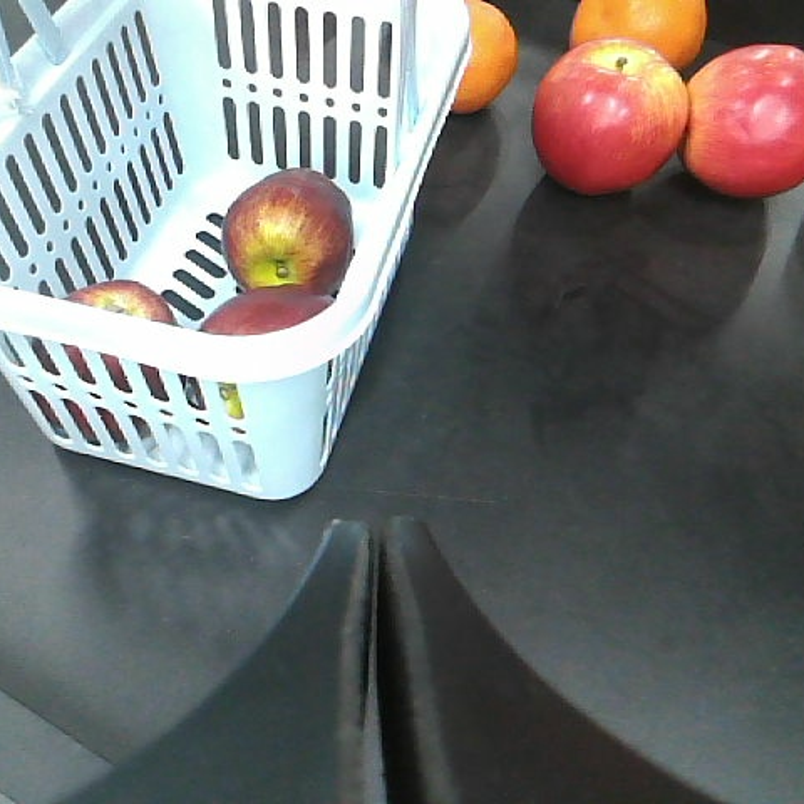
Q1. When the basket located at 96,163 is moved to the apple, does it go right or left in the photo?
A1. right

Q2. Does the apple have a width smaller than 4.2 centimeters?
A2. no

